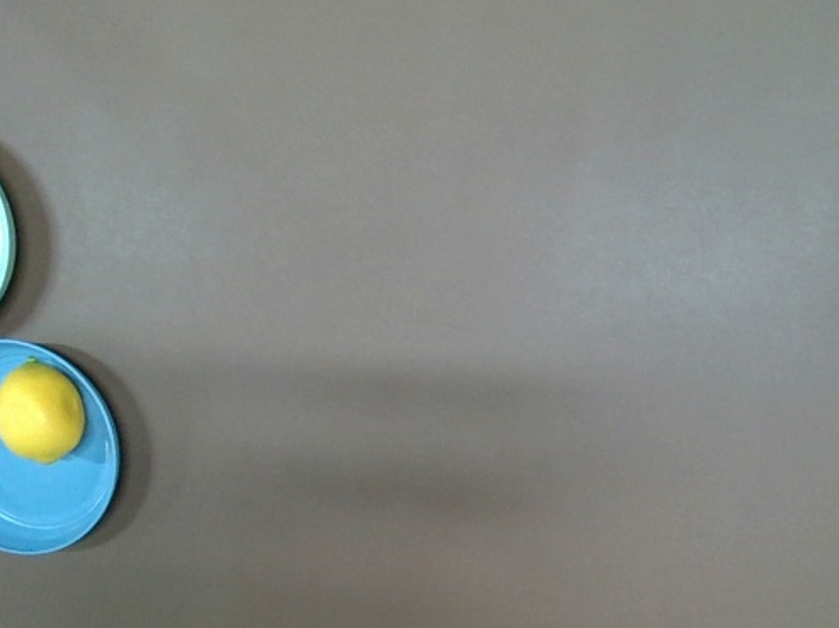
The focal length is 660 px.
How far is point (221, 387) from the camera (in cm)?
58.2
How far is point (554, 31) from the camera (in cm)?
50.5
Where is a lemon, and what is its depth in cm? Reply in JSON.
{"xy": [39, 411], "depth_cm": 54.6}
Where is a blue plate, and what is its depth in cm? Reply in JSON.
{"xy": [72, 499], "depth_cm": 60.2}
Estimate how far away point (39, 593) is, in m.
0.636
